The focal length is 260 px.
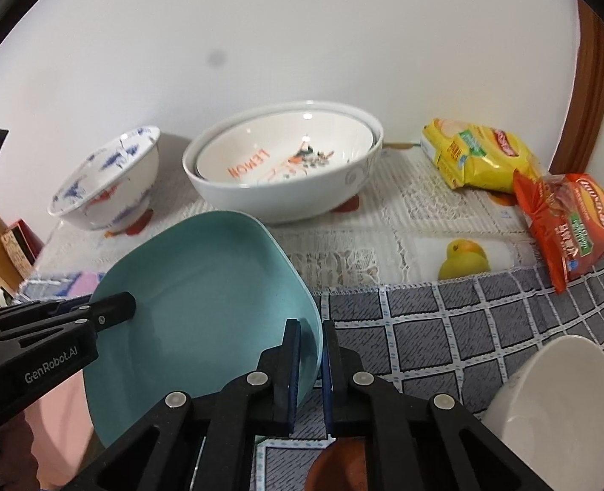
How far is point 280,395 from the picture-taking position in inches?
2.73

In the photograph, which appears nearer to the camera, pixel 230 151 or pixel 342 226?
pixel 342 226

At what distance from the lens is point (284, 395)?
0.227 feet

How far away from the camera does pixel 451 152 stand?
0.811 feet

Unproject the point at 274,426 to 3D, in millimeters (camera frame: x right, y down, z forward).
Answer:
(-8, 50, 60)

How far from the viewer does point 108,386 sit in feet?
0.366

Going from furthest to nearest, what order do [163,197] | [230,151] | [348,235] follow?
[163,197], [230,151], [348,235]

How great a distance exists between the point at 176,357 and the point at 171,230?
8.2 cm

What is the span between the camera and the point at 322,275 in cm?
19.8

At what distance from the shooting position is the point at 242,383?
70mm

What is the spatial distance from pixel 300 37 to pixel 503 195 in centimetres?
31.7

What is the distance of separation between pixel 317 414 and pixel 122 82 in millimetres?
456

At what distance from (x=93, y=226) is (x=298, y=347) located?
286mm

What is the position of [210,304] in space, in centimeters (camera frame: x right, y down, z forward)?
(-5.7, 3.6, 15.3)

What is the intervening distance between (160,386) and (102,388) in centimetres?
4.1

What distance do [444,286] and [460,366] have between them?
6.4 centimetres

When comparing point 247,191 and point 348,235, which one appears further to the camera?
point 348,235

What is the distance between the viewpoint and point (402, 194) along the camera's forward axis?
261 mm

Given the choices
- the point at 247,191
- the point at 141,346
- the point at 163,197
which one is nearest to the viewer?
the point at 141,346

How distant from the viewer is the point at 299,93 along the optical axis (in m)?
0.305

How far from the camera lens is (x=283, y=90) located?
0.302 metres

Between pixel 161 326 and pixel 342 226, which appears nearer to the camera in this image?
pixel 161 326

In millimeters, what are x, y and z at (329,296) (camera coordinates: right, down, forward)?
(20, 36, 186)
